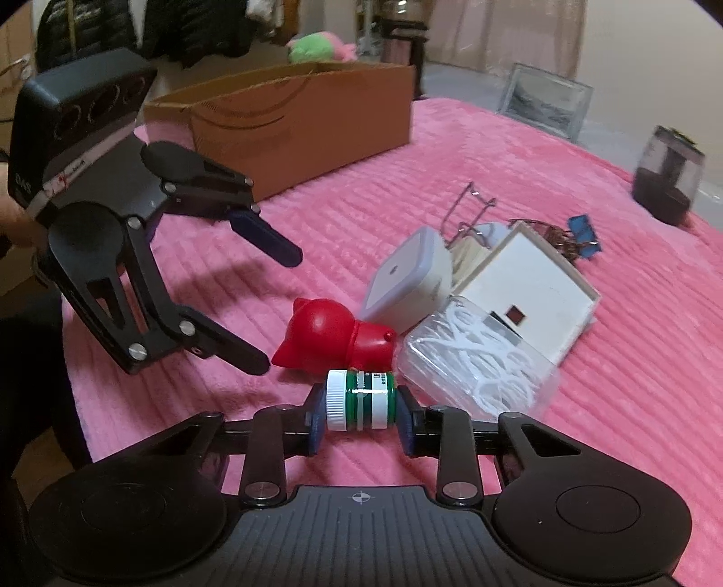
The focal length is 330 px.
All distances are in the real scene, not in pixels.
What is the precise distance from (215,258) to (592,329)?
1.042 ft

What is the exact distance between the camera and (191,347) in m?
0.144

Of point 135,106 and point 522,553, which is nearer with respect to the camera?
point 522,553

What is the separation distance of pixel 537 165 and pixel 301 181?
35.4 centimetres

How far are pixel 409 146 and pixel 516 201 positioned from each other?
19.9cm

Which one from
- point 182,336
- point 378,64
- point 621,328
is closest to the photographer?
point 182,336

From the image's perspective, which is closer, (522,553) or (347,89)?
(522,553)

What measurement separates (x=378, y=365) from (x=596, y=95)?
136.1cm

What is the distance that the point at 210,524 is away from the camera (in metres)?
0.045

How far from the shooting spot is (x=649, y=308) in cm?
23.2

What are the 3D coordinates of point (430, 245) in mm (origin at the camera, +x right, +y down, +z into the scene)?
(45, -40, 203)

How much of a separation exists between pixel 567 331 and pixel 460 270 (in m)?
0.088

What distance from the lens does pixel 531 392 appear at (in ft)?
0.525

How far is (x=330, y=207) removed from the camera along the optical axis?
0.334 meters

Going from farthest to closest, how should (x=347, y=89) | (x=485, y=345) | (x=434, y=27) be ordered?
(x=434, y=27)
(x=347, y=89)
(x=485, y=345)

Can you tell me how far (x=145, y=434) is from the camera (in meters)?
0.165

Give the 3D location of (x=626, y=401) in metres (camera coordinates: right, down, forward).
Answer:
(0.189, 0.064, 0.176)

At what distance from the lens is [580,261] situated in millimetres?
272

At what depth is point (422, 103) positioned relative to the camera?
2.206 feet

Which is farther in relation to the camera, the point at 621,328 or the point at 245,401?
the point at 621,328

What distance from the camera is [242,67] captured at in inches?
55.77

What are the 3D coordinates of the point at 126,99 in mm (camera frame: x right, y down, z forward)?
(-123, -113, 122)

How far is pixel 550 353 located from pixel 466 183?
0.837ft
